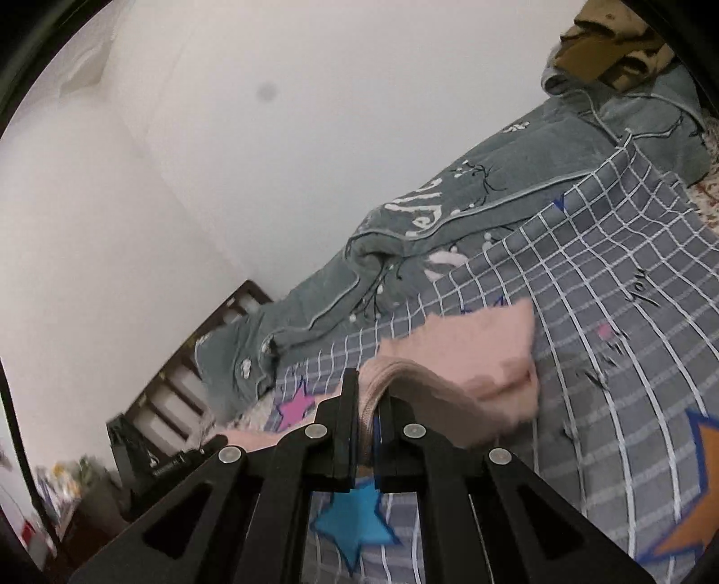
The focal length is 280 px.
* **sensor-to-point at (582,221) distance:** 33.7 cm
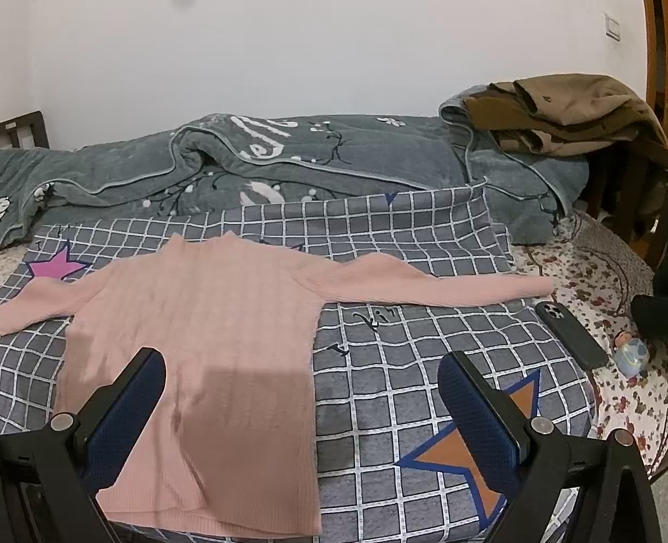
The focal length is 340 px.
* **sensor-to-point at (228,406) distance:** 32.0 cm
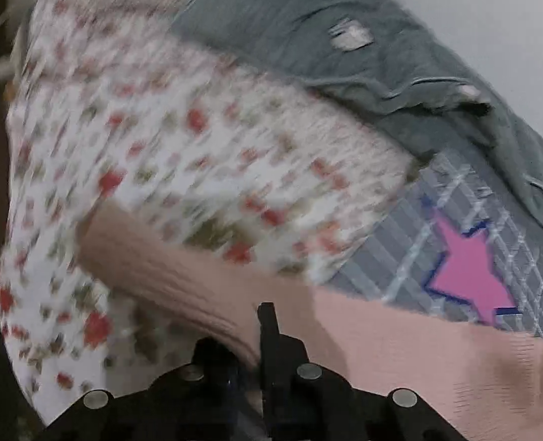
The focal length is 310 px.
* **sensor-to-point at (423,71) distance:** 37.0 cm
